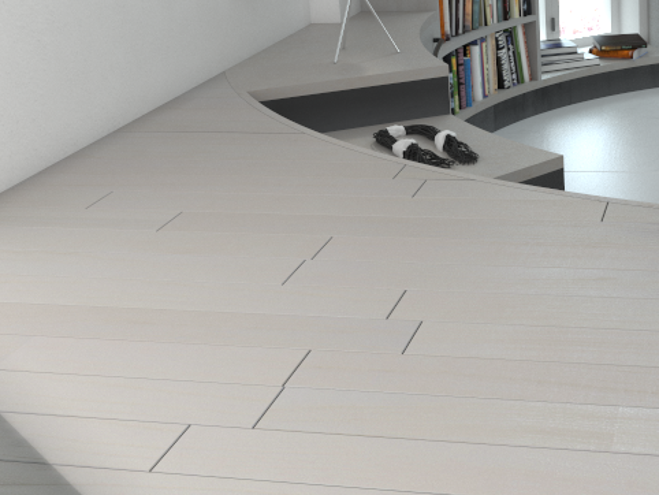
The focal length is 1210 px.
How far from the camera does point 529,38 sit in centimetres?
593

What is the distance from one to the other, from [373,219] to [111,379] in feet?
2.62

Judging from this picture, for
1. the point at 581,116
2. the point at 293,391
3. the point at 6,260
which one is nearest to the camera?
the point at 293,391

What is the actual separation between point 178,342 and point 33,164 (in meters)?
1.23

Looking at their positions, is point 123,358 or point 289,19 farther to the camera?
point 289,19

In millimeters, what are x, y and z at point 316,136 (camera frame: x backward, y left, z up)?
(-3322, 35, 304)

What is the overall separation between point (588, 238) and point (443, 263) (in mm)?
306

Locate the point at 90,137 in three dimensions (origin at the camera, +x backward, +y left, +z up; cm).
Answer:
(-344, 66, 31)

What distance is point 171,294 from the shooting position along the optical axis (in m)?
2.34

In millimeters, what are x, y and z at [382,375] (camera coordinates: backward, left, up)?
(-1932, -84, -200)

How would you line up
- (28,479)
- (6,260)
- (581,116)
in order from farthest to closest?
(581,116), (6,260), (28,479)

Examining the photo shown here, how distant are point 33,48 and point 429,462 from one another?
191 cm

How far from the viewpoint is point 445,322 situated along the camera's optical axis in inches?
82.5

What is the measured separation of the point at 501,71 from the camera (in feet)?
19.1

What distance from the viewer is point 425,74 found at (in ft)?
13.3

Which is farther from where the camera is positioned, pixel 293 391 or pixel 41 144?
pixel 41 144

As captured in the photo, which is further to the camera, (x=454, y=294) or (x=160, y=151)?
(x=160, y=151)

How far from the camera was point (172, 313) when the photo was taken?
7.37 feet

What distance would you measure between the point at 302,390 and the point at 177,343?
31cm

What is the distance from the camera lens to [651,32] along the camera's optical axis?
655cm

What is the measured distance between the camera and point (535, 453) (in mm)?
1664

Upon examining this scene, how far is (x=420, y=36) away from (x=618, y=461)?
129 inches

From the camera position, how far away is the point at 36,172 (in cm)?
320
